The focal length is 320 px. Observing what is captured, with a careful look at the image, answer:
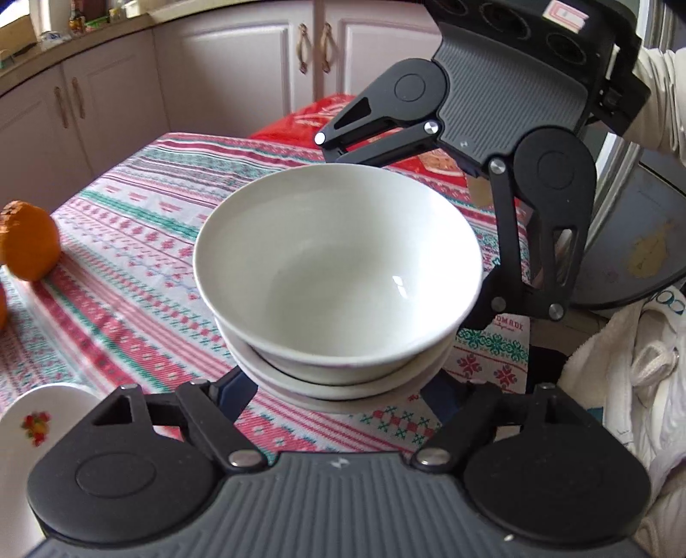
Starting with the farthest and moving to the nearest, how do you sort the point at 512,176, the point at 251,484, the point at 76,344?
the point at 76,344 > the point at 512,176 > the point at 251,484

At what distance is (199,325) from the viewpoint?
220 millimetres

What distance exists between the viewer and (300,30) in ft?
2.00

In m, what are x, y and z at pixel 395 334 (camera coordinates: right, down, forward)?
(0.025, 0.020, 0.141)

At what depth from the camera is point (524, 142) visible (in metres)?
0.12

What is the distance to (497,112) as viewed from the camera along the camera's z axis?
0.12 metres

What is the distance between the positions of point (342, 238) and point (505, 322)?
154mm

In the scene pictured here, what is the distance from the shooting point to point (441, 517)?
0.04 m

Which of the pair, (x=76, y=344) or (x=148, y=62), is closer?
(x=76, y=344)

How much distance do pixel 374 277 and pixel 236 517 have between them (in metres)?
0.13

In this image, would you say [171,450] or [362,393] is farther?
[362,393]

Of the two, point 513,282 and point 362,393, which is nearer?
point 362,393

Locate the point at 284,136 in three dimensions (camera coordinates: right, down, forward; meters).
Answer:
(-0.087, -0.240, 0.462)

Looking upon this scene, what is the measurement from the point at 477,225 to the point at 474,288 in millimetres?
243

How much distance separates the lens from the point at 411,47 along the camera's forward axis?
0.58m

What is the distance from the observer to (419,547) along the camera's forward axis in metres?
0.04

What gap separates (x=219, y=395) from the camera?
102mm

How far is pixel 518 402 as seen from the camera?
0.09 meters

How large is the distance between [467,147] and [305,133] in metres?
0.40

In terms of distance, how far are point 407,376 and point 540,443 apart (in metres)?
0.05

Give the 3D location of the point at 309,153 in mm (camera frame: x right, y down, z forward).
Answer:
(-40, -178, 397)

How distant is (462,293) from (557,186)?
71 millimetres

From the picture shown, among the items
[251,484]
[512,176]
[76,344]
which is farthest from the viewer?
[76,344]
